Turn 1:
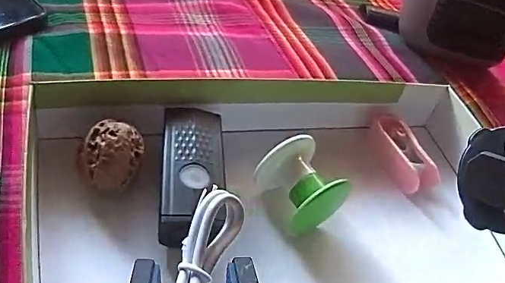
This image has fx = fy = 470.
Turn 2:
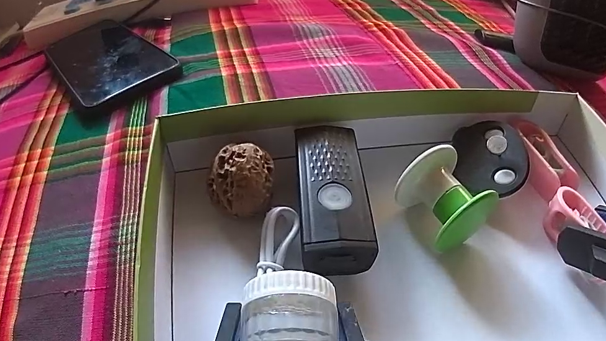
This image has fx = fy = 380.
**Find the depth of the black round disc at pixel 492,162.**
Roughly 16.3 centimetres.

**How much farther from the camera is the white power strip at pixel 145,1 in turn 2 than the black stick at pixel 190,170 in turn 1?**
11.7 centimetres.

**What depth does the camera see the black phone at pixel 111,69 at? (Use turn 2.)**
Roughly 24.1 centimetres.

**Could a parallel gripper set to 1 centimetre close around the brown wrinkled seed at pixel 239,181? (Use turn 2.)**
No.

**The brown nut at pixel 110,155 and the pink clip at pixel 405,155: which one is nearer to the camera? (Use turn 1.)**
The brown nut.

